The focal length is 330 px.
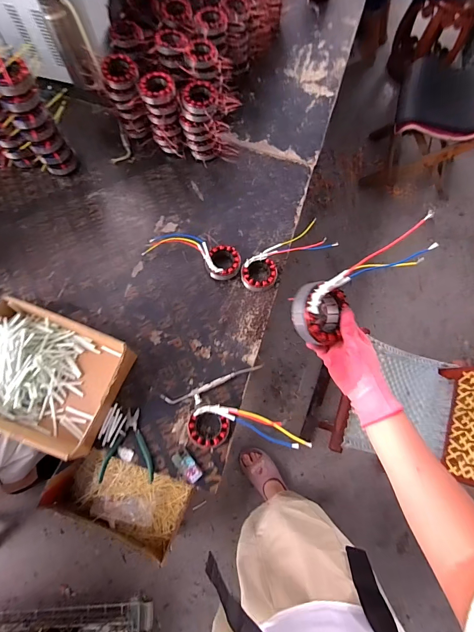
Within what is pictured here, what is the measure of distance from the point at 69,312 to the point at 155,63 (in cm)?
70.0

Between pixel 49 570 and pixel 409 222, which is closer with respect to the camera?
pixel 49 570

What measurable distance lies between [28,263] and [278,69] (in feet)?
3.26

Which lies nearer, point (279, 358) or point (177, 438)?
point (177, 438)

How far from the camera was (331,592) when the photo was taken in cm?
47.5

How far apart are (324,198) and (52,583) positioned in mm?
1833

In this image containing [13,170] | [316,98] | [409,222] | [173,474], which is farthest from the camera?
[409,222]

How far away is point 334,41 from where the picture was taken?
1.15 metres

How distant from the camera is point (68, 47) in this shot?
838 mm

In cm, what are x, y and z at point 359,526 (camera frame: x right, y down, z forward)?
(43.7, 74.8, 118.6)

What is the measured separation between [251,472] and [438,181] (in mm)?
1469

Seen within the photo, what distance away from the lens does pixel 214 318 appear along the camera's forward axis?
0.82 meters

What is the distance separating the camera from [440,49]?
5.852 ft

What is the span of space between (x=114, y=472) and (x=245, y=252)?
2.531ft

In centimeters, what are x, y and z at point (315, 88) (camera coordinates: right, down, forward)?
(25.4, -73.3, 107.4)

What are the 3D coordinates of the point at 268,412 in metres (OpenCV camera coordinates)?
(0.122, 0.372, 1.294)

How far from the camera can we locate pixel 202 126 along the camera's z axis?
873mm

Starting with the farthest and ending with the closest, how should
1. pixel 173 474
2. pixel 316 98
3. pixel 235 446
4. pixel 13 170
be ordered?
pixel 235 446, pixel 316 98, pixel 13 170, pixel 173 474

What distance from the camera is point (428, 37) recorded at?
1.61 meters

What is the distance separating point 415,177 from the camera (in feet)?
5.26

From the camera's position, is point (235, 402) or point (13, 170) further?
point (13, 170)

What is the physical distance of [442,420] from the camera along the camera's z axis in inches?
35.69

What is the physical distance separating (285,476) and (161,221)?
0.96 metres
